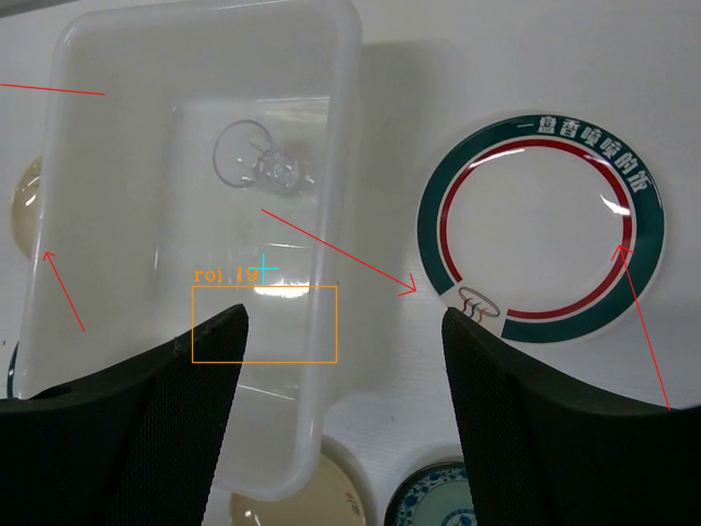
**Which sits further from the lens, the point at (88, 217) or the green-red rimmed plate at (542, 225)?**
The point at (88, 217).

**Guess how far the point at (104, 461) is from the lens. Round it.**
7 cm.

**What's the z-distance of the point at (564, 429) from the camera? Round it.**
6 cm.

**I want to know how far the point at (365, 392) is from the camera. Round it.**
42 cm.

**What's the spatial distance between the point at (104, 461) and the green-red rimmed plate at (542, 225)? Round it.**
37 cm.

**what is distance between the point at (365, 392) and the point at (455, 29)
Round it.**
36 cm.

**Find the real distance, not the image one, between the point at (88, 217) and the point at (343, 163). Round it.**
29 cm.

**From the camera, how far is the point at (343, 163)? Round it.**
32 cm.

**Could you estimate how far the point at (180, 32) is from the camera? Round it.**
38 cm.

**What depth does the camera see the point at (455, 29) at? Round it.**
41 cm.

